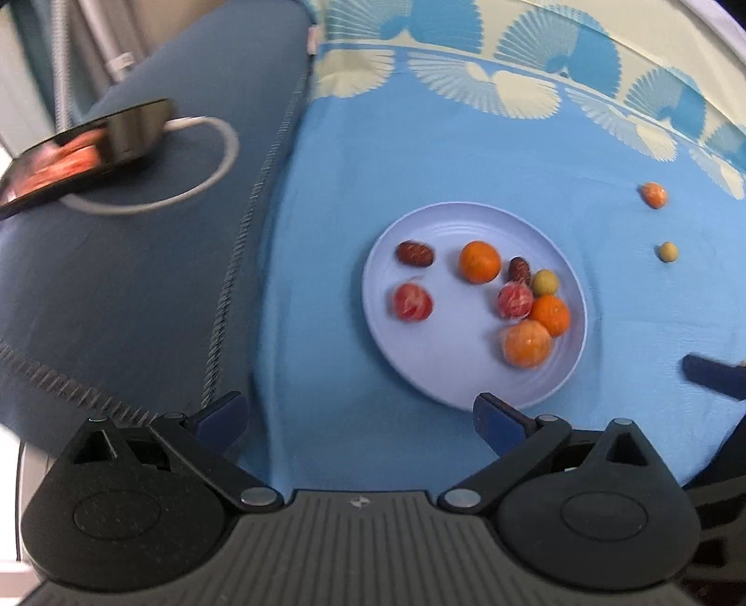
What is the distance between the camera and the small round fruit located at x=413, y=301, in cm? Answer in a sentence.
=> Seen from the camera, the small round fruit located at x=413, y=301 lies at a depth of 26.6 cm.
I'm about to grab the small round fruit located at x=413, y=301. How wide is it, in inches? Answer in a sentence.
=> To fit around the small round fruit located at x=413, y=301, the fingers should spread 1.3 in.
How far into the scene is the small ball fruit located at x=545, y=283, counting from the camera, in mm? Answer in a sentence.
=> From where the picture was taken, the small ball fruit located at x=545, y=283 is about 279 mm away.
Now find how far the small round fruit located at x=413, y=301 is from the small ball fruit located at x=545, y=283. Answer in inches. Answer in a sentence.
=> The real-world distance between the small ball fruit located at x=545, y=283 and the small round fruit located at x=413, y=301 is approximately 5.0 in.
